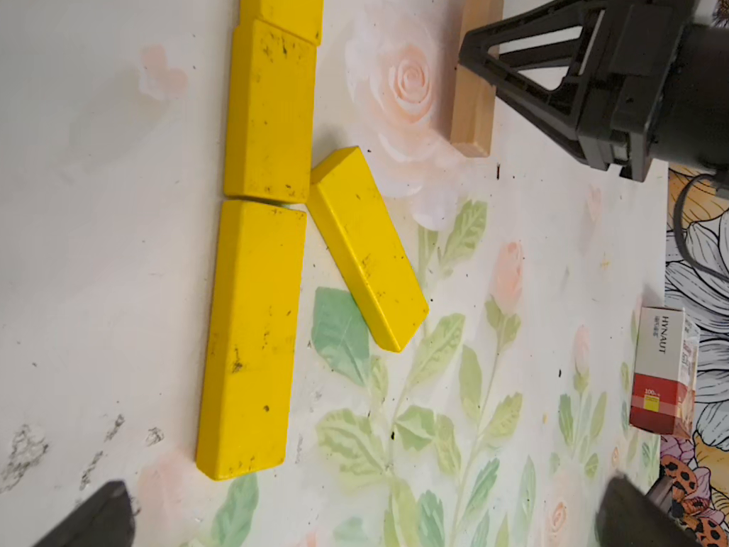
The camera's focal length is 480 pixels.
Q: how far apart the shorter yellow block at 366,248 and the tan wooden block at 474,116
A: Around 10.6cm.
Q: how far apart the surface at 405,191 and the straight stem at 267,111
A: Around 9.0cm.
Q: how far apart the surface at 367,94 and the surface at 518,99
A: Around 8.8cm.
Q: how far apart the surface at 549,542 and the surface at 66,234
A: Around 40.8cm.
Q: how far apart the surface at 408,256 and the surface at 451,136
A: Around 7.1cm.
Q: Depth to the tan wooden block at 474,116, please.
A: Around 25.7cm.
